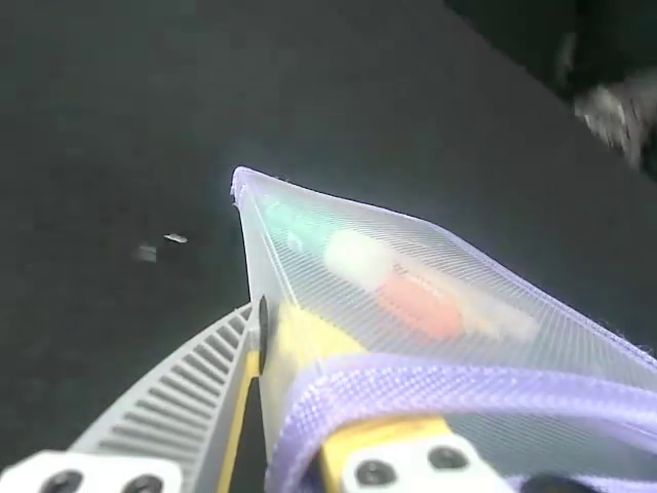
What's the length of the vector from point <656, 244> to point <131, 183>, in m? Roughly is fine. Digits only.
0.39

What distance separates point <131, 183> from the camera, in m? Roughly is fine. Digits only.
0.30

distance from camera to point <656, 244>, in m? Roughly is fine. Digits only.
0.37

